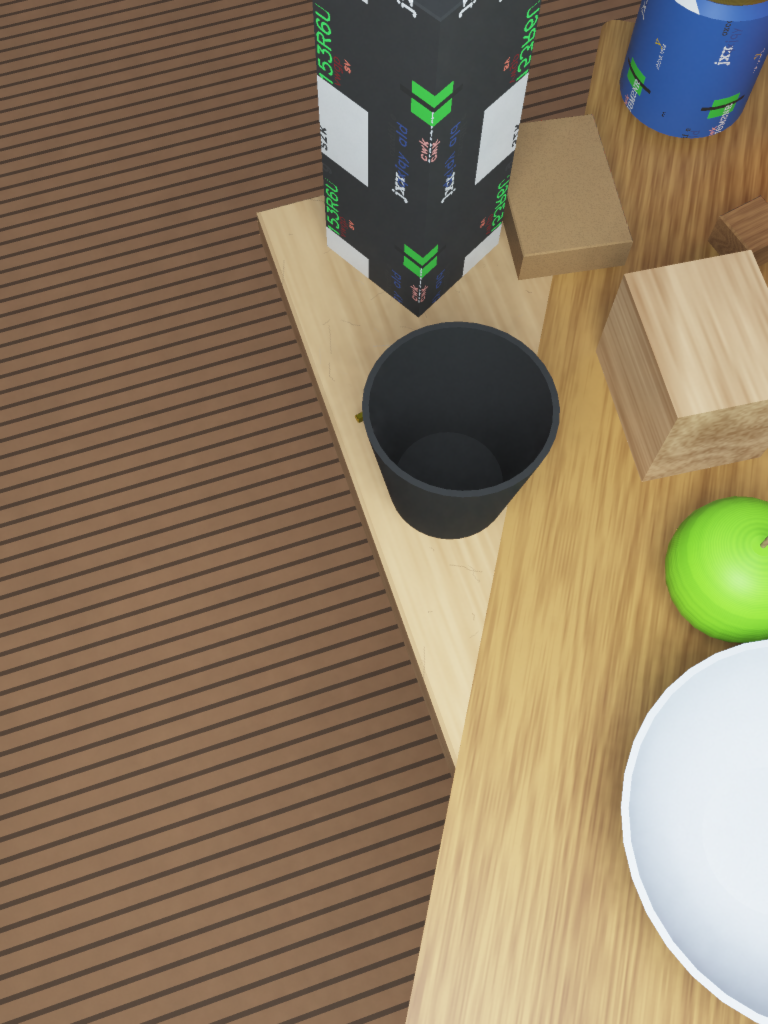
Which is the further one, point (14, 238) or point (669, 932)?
point (14, 238)

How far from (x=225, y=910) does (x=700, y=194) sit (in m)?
0.903

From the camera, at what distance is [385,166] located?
1.643 feet

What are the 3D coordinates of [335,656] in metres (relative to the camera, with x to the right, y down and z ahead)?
(-0.058, 0.172, 1.288)

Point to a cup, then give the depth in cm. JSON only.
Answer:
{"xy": [458, 424], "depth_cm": 55.0}

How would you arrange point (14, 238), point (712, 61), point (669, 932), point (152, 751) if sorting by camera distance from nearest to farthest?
point (669, 932)
point (712, 61)
point (152, 751)
point (14, 238)

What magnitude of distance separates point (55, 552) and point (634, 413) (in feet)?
3.148

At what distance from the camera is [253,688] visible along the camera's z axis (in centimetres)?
127.2

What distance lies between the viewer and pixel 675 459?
0.533m

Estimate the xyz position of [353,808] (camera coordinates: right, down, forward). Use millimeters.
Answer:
(-34, 335, 1220)

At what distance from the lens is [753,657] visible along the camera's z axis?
468mm

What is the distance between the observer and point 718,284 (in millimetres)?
513

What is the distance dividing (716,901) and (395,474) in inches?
9.12

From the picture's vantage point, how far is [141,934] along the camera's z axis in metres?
1.167

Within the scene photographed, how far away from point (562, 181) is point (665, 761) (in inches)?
12.43

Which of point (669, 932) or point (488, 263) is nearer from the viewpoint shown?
point (669, 932)

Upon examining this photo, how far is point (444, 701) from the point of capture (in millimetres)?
507

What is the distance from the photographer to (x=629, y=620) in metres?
0.523
